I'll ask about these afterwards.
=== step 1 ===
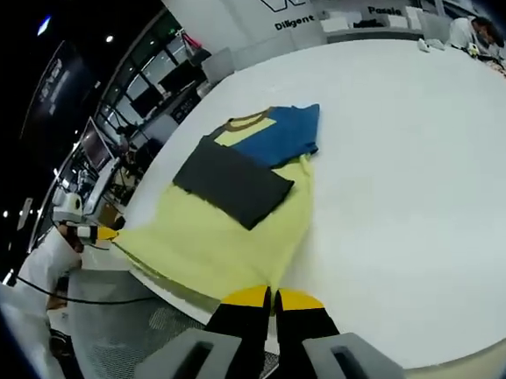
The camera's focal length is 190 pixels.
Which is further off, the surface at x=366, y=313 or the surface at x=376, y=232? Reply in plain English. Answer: The surface at x=376, y=232.
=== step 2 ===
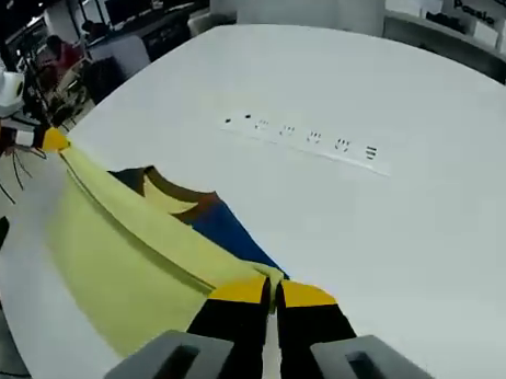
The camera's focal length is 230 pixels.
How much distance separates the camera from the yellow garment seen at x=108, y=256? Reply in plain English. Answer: I'd estimate 183 millimeters.
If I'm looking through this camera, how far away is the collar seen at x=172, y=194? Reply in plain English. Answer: It's roughly 288 millimeters from the lens.
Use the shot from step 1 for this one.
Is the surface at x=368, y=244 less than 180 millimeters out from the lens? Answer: Yes
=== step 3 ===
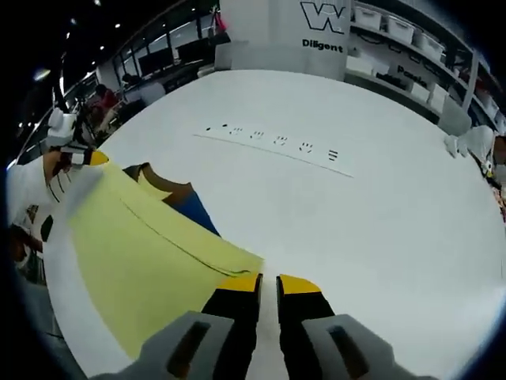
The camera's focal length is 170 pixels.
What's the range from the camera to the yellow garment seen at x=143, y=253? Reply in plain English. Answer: 146 millimeters, roughly.
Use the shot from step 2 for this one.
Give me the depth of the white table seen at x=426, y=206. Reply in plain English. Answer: Depth: 220 millimeters.
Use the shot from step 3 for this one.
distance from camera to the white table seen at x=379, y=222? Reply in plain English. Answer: Close to 157 millimeters.
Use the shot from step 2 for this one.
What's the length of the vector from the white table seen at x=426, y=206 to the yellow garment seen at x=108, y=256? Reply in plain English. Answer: Roughly 349 millimeters in a straight line.
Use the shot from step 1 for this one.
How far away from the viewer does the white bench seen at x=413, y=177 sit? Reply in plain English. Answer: Its depth is about 133 millimeters.
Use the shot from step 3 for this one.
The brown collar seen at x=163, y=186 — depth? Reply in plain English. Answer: It's 202 millimeters away.
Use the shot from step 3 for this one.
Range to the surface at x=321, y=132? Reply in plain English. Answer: Its depth is about 263 millimeters.
